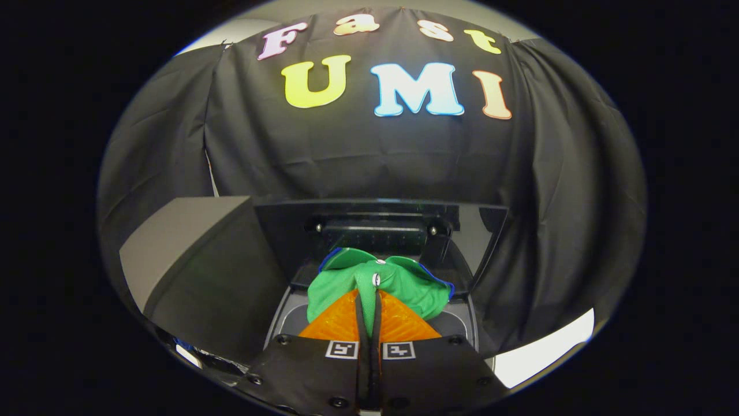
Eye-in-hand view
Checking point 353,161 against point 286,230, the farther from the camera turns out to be point 353,161.
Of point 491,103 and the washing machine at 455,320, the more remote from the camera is point 491,103.
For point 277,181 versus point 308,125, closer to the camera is point 308,125.
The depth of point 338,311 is 10.2 centimetres.
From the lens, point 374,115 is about 65.6 centimetres away.
